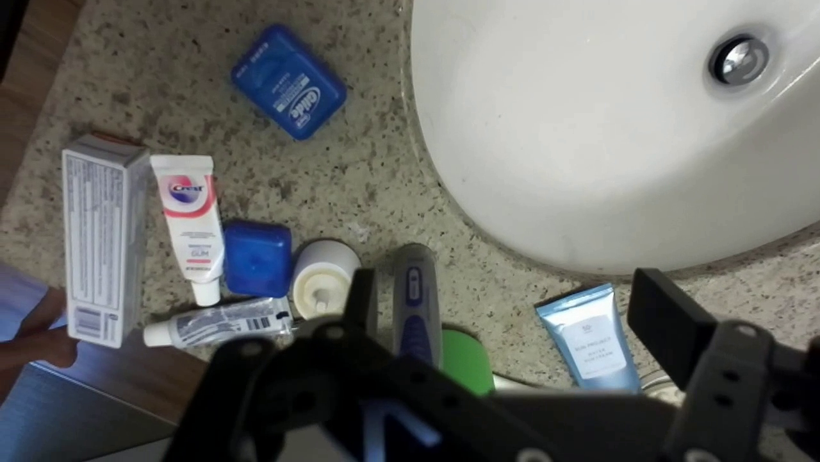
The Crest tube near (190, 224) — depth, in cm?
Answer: 30.0 cm.
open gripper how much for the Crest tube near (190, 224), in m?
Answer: 0.035 m.
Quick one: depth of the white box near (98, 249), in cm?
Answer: 28.3 cm.
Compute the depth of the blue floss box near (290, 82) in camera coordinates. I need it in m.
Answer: 0.249 m.
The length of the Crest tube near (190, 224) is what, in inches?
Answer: 4.0 in.
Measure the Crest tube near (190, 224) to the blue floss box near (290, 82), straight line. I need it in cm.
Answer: 11.9 cm.
